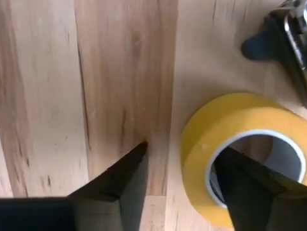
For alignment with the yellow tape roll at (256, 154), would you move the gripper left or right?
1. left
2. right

2

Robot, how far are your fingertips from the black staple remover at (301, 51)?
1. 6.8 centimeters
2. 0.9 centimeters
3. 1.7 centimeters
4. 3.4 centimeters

1

